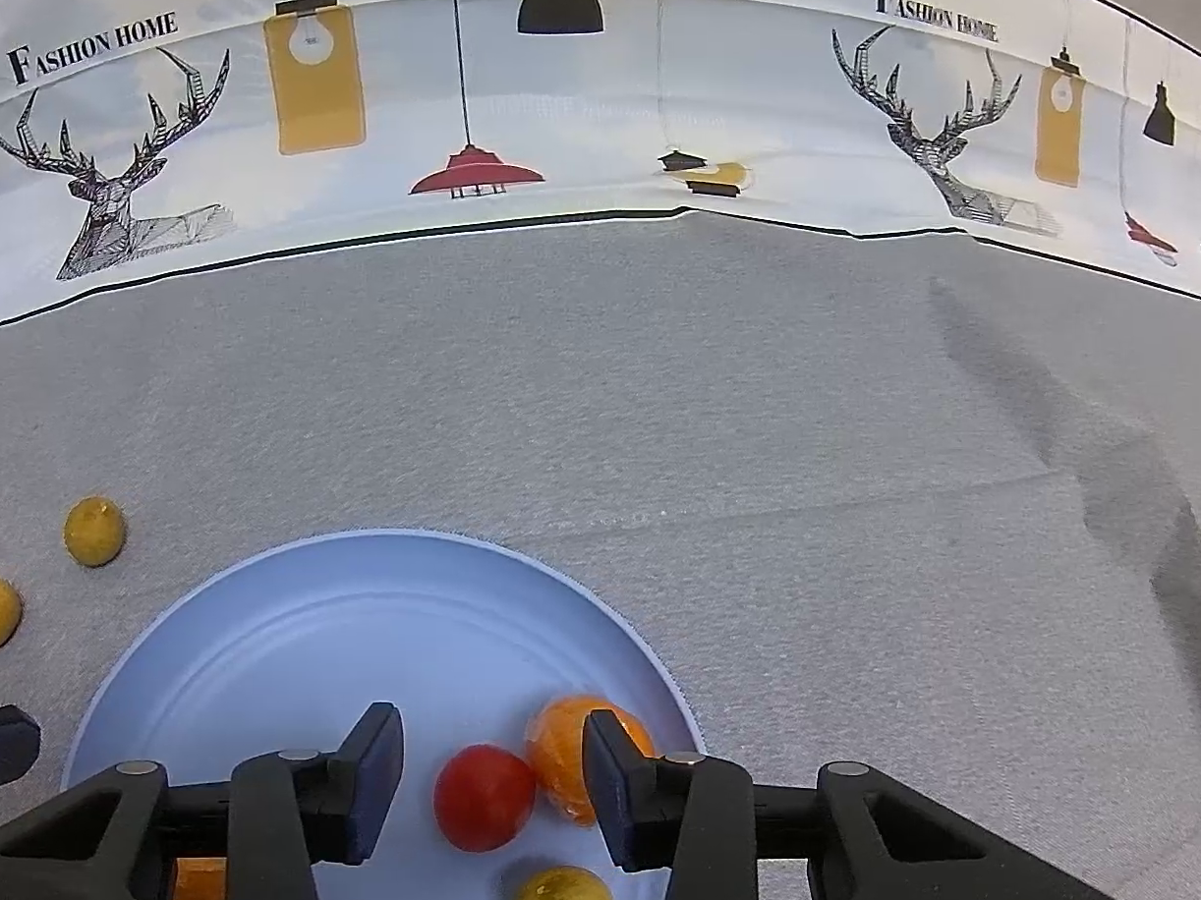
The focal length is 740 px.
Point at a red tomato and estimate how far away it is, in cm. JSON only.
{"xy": [486, 786], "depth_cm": 19.9}
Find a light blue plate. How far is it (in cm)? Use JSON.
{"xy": [459, 631], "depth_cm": 25.1}
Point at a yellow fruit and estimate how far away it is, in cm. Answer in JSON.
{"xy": [93, 529], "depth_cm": 27.2}
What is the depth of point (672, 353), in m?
0.331
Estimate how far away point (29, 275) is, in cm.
40.3
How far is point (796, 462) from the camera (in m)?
0.296
